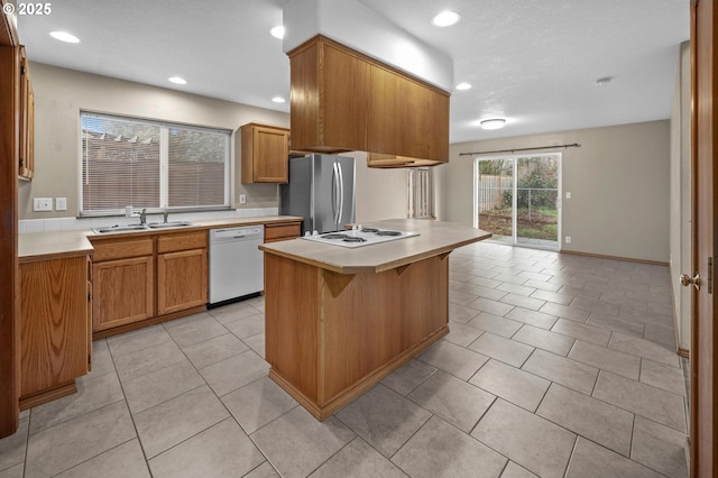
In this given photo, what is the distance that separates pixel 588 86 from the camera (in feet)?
13.2

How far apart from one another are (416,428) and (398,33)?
2.71 m

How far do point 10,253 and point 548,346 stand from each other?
358 centimetres

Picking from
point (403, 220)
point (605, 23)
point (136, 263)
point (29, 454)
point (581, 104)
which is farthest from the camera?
point (581, 104)

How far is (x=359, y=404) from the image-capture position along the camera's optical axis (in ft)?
6.81

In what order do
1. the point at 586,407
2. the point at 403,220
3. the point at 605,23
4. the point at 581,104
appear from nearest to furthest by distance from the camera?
1. the point at 586,407
2. the point at 605,23
3. the point at 403,220
4. the point at 581,104

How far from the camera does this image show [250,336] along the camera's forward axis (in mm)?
3049

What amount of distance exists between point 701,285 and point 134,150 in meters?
4.62

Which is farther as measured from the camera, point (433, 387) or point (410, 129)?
point (410, 129)

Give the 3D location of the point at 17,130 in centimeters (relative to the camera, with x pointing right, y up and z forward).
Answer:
(-178, 56, 181)

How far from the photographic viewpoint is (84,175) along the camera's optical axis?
11.4 ft

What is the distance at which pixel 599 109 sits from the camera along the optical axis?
16.6 ft

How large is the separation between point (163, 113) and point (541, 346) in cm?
449

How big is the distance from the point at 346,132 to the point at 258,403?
1.83 meters

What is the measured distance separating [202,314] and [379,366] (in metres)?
2.16

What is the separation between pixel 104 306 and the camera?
2980mm

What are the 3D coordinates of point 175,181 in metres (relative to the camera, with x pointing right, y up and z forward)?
(-2.19, 0.69, 4.14)

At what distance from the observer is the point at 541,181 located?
7.18 m

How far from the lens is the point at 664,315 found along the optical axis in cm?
347

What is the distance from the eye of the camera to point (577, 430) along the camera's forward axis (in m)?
1.83

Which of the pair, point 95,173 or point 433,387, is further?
point 95,173

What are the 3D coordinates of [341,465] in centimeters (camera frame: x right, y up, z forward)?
(-8, -105, 161)

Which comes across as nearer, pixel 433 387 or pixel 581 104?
pixel 433 387
